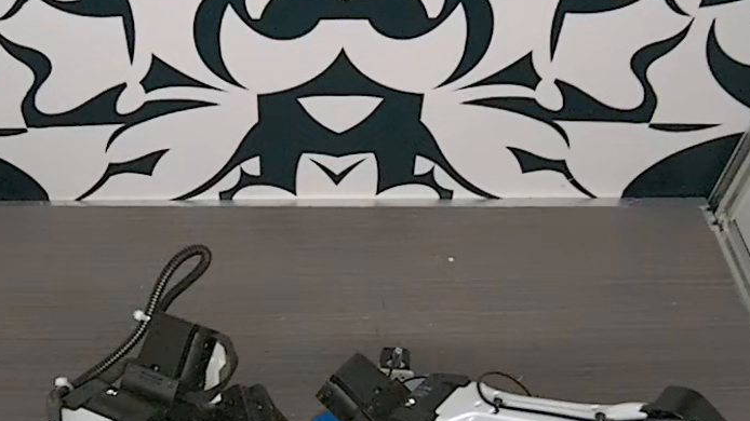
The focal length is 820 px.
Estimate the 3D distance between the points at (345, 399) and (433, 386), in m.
0.099
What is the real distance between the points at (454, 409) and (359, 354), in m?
0.136
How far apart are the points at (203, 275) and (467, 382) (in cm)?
26.7
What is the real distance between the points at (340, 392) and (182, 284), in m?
0.185
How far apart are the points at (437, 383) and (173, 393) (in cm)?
22.9
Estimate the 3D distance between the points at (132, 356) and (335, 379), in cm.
19.1
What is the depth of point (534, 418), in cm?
60.7
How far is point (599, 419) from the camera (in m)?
0.569
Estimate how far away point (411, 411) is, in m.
0.699
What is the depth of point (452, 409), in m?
0.671
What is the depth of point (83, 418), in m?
0.624
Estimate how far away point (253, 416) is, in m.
0.786
